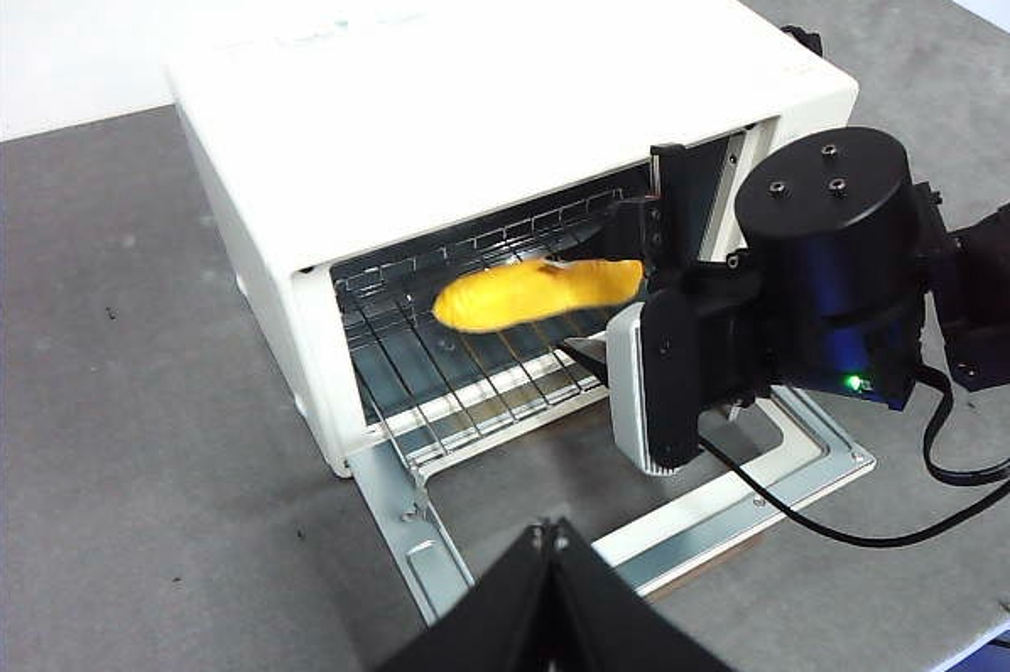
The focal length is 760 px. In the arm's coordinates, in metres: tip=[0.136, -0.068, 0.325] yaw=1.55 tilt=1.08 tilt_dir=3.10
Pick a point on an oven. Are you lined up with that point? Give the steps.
Oven: pixel (502, 85)
Going straight down, the gripper lands: below the picture
Gap right in the picture ~ -0.024 m
Gap up in the picture ~ 0.351 m
Picture right, in the arm's axes = (cos(yaw), sin(yaw)) = (cos(1.55), sin(1.55)) = (0.021, 1.000)
Picture up, in the arm's axes = (-sin(yaw), cos(yaw)) = (-1.000, 0.021)
Move = gap right * picture right + gap up * picture up = -0.024 * (0.021, 1.000) + 0.351 * (-1.000, 0.021) = (-0.352, -0.017) m
New position = tip + move = (0.136, -0.068) + (-0.352, -0.017) = (-0.216, -0.085) m
Distance to move = sqrt((-0.352)**2 + (-0.017)**2) = 0.352 m
Lined up (within 0.02 m)? 0.352 >= 0.02, so no
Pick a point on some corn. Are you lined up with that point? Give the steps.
Corn: pixel (537, 294)
Going straight down, the gripper lands: below the picture
Gap right in the picture ~ -0.001 m
Gap up in the picture ~ 0.284 m
Picture right, in the arm's axes = (cos(yaw), sin(yaw)) = (cos(1.55), sin(1.55)) = (0.021, 1.000)
Picture up, in the arm's axes = (-sin(yaw), cos(yaw)) = (-1.000, 0.021)
Move = gap right * picture right + gap up * picture up = -0.001 * (0.021, 1.000) + 0.284 * (-1.000, 0.021) = (-0.284, 0.005) m
New position = tip + move = (0.136, -0.068) + (-0.284, 0.005) = (-0.148, -0.063) m
Distance to move = sqrt((-0.284)**2 + 0.005**2) = 0.284 m
Lined up (within 0.02 m)? 0.284 >= 0.02, so no
